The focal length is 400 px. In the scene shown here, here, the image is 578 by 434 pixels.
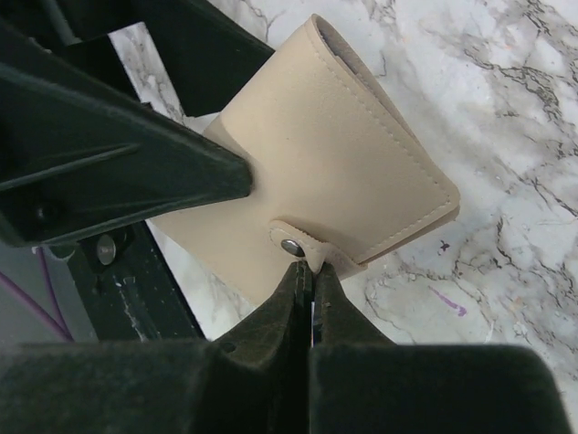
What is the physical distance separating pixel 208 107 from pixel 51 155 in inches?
3.93

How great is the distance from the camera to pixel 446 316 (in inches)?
9.11

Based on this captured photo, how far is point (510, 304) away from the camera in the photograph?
211mm

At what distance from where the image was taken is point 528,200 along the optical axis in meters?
0.207

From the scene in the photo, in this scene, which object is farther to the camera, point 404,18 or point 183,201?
point 404,18

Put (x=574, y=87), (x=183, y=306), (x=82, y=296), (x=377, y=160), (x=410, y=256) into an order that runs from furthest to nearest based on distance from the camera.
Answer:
(x=82, y=296) → (x=183, y=306) → (x=410, y=256) → (x=574, y=87) → (x=377, y=160)

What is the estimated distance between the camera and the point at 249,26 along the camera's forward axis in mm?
322

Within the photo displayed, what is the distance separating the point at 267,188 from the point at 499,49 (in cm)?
17.4

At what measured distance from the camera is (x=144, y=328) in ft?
1.275

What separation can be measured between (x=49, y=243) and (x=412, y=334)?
0.199 meters

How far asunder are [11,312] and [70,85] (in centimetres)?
51.7

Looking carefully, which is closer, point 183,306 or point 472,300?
point 472,300

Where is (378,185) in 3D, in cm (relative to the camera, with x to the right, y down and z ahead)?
(2.9, -1.0, 12.4)

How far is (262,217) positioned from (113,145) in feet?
0.170

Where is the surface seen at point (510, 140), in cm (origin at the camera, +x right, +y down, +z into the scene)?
(12.6, -4.4, 21.2)

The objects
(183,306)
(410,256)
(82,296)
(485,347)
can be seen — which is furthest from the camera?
(82,296)

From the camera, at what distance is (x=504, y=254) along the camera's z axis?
0.700 feet

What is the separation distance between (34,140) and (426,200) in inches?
4.92

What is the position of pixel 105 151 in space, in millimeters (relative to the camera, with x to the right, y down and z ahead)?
(-56, -20, 128)

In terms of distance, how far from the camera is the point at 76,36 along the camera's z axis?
174 millimetres

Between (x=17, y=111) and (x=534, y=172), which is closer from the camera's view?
(x=17, y=111)

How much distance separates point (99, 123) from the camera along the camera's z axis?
0.123 m

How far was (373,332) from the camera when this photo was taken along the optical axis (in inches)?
3.13
